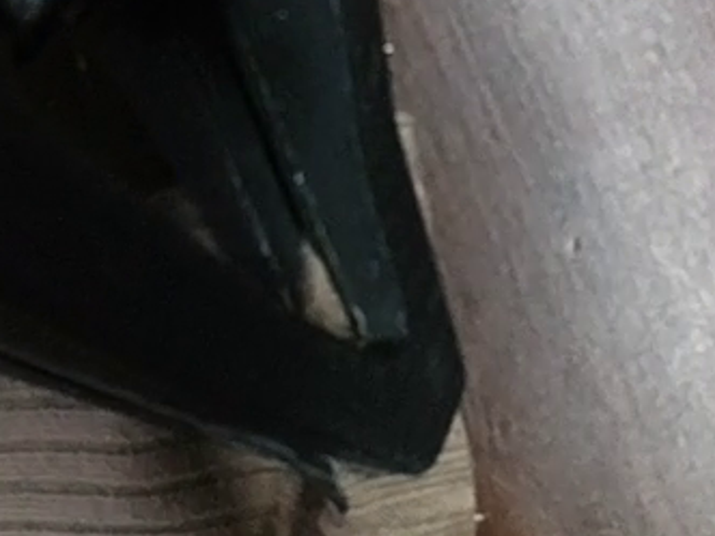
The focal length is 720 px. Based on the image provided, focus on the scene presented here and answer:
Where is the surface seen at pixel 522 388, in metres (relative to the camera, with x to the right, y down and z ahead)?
(0.022, 0.016, 0.094)

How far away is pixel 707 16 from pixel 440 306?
0.056 metres

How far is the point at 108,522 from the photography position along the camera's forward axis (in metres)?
0.101

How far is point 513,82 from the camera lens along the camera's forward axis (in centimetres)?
9.2

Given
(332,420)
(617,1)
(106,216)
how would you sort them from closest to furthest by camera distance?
1. (106,216)
2. (332,420)
3. (617,1)

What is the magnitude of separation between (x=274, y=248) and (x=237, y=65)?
0.82 inches

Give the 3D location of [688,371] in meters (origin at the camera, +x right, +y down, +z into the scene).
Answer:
(0.045, 0.014, 0.091)

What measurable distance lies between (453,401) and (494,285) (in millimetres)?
19

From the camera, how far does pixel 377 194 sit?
0.072m

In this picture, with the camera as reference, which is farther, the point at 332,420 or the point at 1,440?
the point at 1,440

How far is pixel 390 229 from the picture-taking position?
0.240 feet

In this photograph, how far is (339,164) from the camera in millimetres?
70

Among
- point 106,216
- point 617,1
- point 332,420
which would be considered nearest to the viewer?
point 106,216

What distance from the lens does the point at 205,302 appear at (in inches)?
2.01

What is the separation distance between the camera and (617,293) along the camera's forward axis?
0.092 metres

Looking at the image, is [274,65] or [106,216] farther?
[274,65]

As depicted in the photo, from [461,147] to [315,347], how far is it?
0.041 meters

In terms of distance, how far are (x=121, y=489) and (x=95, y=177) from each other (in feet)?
0.241

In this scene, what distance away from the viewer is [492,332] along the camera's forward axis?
94 millimetres

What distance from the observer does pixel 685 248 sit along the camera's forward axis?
0.091 meters

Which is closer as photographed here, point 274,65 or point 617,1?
point 274,65

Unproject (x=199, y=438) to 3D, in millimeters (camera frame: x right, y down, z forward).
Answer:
(-22, 24, 97)

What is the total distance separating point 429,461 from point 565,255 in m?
0.033
